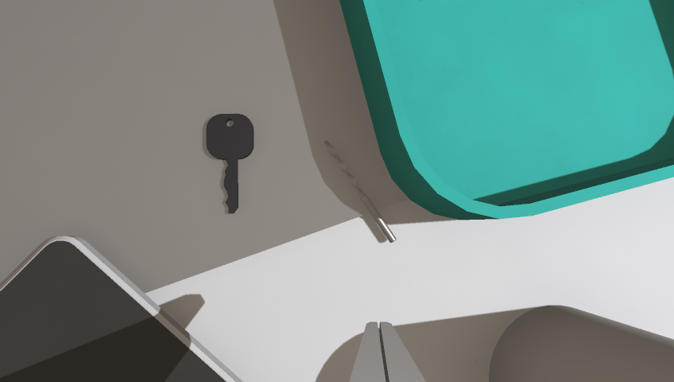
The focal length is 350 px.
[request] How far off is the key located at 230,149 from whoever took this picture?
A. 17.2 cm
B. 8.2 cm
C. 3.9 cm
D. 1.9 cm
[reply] A
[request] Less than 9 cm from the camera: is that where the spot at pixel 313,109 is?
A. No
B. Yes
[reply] A
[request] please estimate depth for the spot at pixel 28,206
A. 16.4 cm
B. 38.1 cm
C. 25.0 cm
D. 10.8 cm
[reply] A
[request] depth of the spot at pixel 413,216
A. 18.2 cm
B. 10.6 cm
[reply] A
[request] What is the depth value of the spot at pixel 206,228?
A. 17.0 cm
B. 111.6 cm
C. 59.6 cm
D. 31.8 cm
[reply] A
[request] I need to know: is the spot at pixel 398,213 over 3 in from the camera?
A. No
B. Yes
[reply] B
